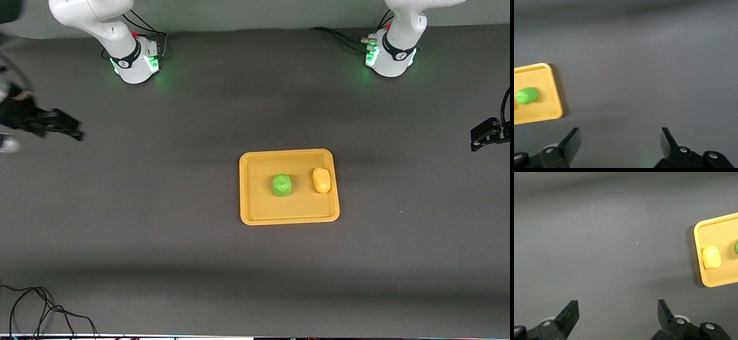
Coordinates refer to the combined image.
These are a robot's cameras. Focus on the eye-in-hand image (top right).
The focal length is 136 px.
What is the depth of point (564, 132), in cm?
66.6
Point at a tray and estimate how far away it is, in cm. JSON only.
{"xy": [549, 101], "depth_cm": 64.2}
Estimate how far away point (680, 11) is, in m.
0.535
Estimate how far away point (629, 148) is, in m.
0.655
